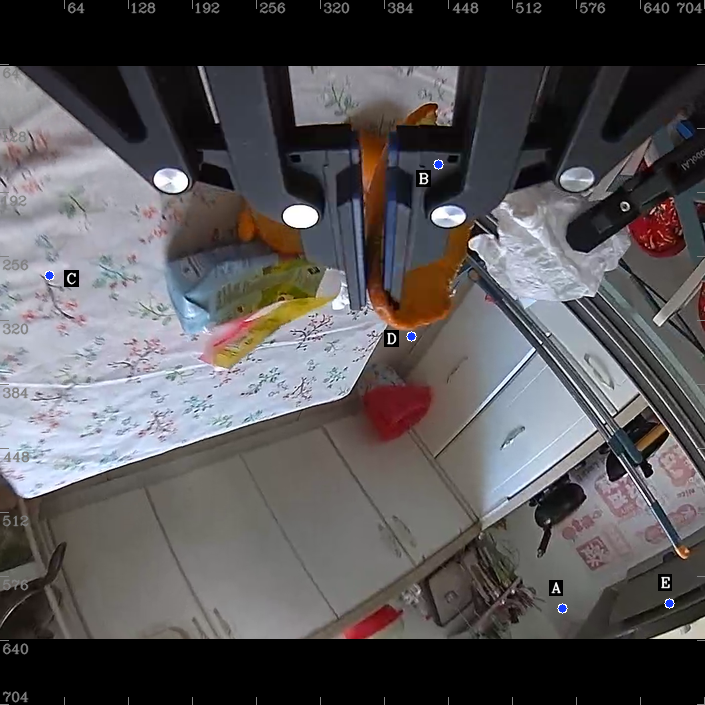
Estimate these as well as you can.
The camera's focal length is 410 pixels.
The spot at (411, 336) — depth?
Approximately 1.638 meters
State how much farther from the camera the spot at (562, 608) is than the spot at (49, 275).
Approximately 1.538 meters
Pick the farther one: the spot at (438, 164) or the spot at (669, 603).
The spot at (669, 603)
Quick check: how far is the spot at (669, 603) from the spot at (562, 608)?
Approximately 0.897 meters
